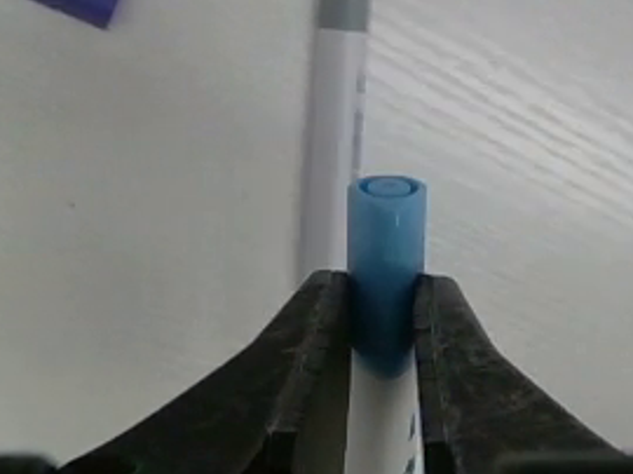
the camera and the spot at pixel (83,50) more than 4.1 inches apart?
yes
the camera and the spot at pixel (256,261) more than 20 inches apart?
no
the camera and the spot at pixel (233,132) more than 20 inches apart?
no
the camera and the spot at pixel (538,188) more than 5 inches apart?
yes
the camera and the spot at pixel (298,444) more than 2 inches apart?
yes
